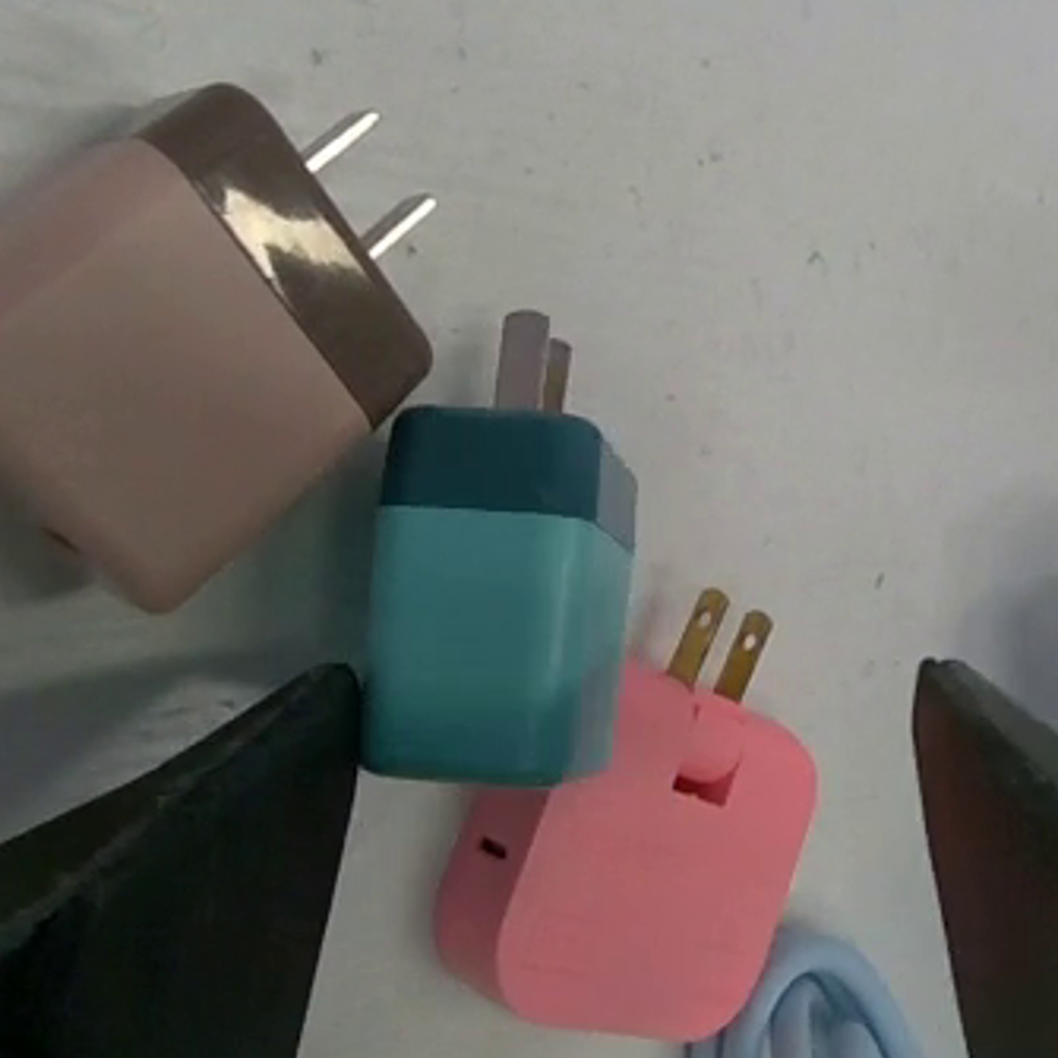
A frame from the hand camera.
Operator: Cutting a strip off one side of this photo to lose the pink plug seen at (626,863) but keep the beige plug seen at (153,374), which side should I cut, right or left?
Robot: right
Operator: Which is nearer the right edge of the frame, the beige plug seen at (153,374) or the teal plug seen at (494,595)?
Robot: the teal plug
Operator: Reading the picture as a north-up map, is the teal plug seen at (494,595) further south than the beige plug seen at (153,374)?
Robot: yes
